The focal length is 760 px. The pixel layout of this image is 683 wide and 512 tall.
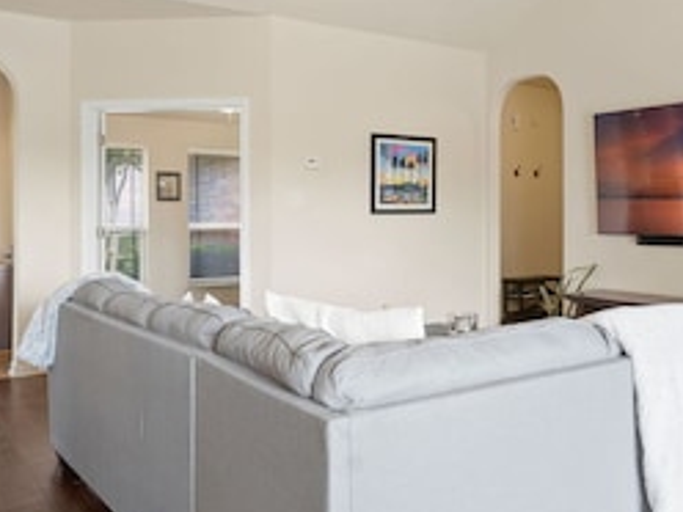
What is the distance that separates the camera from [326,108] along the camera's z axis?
6.08 metres

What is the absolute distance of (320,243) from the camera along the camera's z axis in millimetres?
6137

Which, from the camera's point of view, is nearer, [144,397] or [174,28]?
[144,397]

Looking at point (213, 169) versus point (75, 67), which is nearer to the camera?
point (75, 67)

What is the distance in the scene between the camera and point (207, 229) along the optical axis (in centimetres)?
932

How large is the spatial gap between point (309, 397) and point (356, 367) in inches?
5.5

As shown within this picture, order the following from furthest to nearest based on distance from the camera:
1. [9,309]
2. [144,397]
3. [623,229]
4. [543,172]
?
[543,172] > [9,309] > [623,229] > [144,397]

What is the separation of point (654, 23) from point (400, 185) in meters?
2.44

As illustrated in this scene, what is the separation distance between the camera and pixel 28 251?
238 inches

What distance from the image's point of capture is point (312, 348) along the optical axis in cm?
185

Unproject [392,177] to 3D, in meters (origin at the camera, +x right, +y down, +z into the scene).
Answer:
(0.46, -0.67, 6.43)

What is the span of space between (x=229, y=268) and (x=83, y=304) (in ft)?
19.7

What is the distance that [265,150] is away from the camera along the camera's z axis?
19.1ft

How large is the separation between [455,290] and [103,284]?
149 inches

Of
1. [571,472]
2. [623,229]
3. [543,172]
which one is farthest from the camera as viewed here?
[543,172]

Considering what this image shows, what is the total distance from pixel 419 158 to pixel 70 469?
3841 mm

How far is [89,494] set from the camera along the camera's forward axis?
3.52 m

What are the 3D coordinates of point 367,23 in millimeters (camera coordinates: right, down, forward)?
(239, -1866, 6056)

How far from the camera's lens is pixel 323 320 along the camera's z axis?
2.67 meters

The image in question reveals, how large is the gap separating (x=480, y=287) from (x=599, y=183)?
5.55ft

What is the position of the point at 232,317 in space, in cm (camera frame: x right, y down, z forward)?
(-32, 19, 253)

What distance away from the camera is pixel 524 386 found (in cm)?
183
